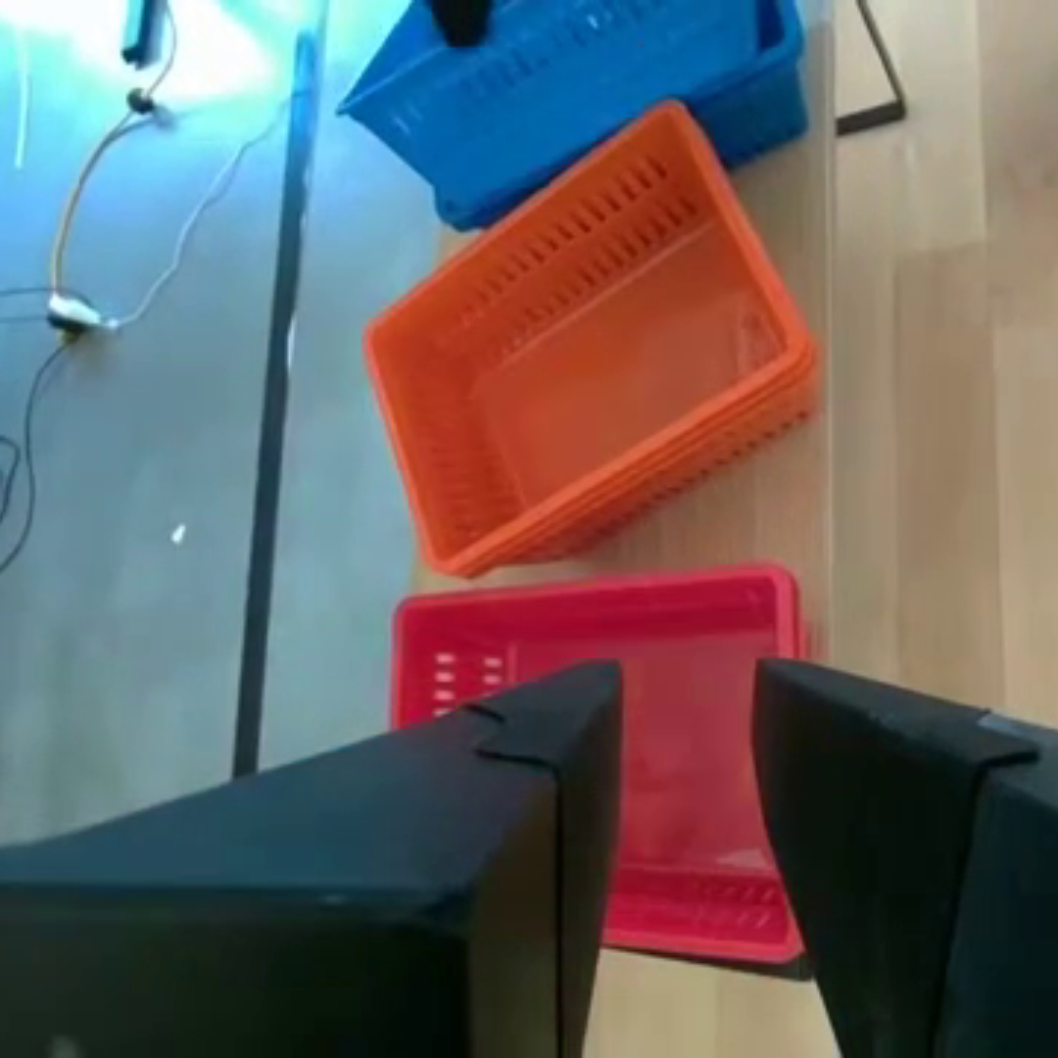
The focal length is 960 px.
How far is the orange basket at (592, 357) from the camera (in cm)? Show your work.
Physical size ≈ 15.5 cm
Edges: (398, 459), (760, 244)
Size in the image = √((760 - 398)² + (459 - 244)²) = 421 px
Distance from the camera = focal length × physical size / size in the image = 960 × 15.5 / 421 = 35.3 cm
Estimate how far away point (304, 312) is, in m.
2.268
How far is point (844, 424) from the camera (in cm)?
50.6
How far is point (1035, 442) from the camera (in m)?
0.455
